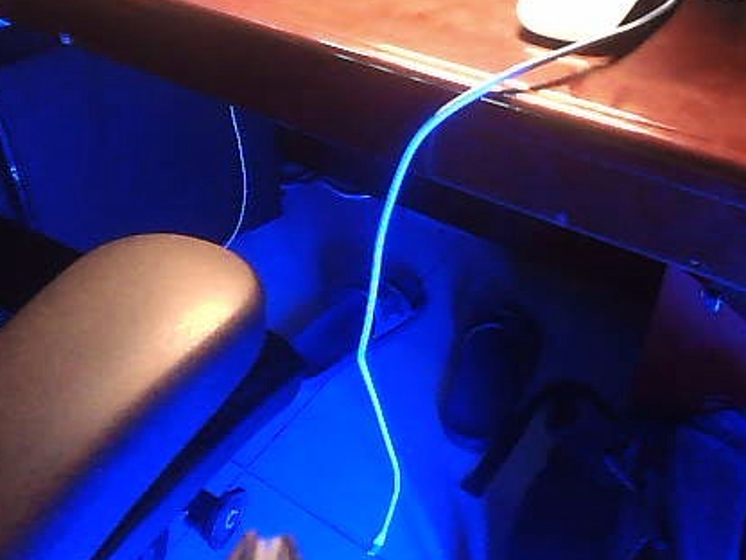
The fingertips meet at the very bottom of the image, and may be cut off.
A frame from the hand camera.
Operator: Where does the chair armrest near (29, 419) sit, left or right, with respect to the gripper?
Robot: Left, judging by the image.
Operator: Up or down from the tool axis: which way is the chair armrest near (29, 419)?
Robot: Move the gripper down.
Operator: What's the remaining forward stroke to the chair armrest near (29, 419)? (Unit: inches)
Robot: Approx. 6.5 inches.
